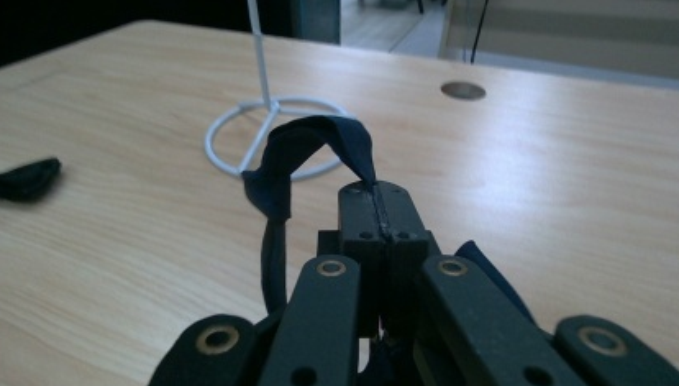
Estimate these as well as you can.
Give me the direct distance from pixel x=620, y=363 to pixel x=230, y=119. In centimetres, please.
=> Best guess: 34.5 centimetres.
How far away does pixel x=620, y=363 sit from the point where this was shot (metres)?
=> Depth: 0.050 metres.
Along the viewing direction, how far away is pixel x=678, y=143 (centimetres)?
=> About 31.3 centimetres from the camera.
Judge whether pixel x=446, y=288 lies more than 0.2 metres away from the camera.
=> nope
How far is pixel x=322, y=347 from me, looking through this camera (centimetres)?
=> It's about 5.2 centimetres away.
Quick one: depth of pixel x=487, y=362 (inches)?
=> Depth: 1.9 inches.
